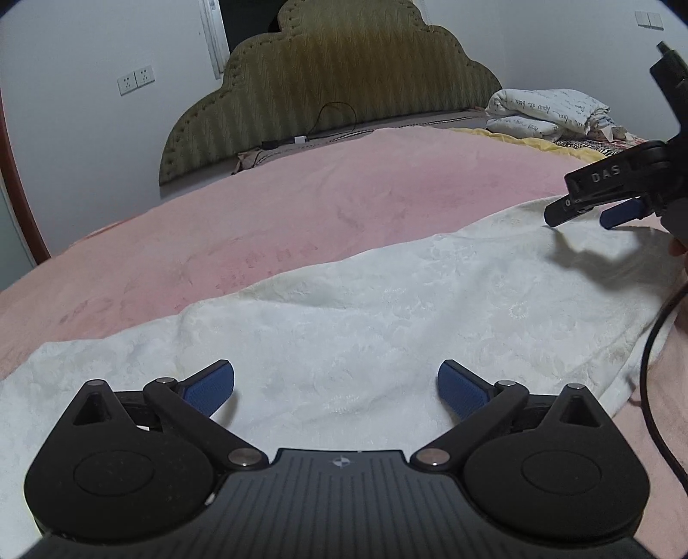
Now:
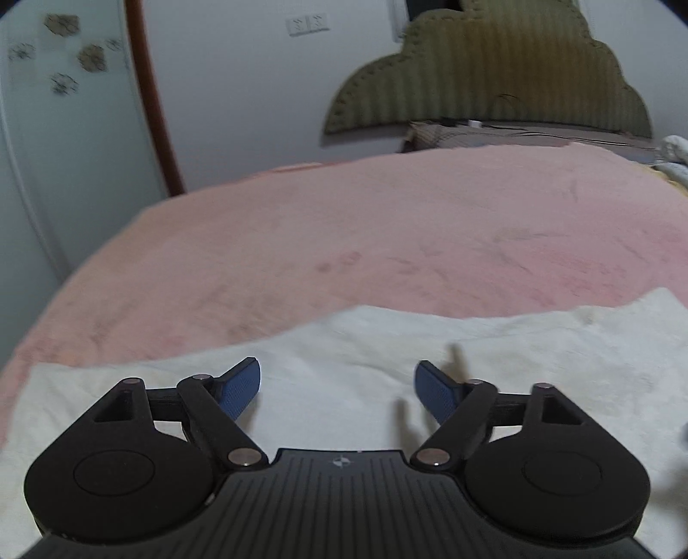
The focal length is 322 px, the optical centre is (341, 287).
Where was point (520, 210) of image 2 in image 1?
[239, 219]
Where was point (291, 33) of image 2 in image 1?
[122, 92]
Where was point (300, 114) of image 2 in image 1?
[138, 171]
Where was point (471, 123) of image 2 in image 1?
[296, 139]
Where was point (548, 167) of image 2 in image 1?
[318, 163]
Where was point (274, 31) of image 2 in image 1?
[108, 93]
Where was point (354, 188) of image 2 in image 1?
[122, 241]
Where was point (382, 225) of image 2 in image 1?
[116, 271]
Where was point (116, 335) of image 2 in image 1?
out of view
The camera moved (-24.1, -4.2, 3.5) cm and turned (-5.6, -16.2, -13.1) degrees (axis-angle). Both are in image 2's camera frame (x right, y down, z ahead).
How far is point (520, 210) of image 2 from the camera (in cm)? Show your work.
Match in image 1: (239, 219)
Lens distortion: too large to triangulate
Depth ≈ 39.1 cm
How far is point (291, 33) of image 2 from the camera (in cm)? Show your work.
Match in image 1: (122, 92)
Lens distortion: too large to triangulate
Depth ≈ 108.6 cm
